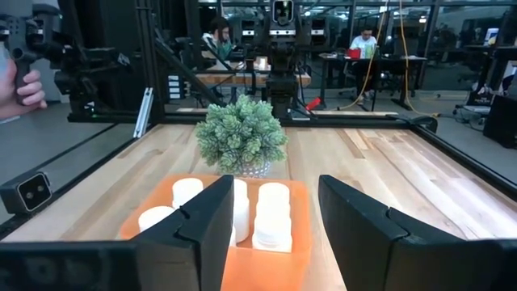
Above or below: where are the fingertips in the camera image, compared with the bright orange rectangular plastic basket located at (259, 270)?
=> above
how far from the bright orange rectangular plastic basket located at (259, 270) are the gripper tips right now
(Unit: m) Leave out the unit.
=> 0.155
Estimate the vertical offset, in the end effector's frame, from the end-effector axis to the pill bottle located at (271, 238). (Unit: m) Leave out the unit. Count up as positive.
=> -0.107
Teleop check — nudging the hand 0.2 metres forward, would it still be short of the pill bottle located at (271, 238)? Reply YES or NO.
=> NO
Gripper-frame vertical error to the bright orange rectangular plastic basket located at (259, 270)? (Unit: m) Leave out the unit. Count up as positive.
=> -0.130
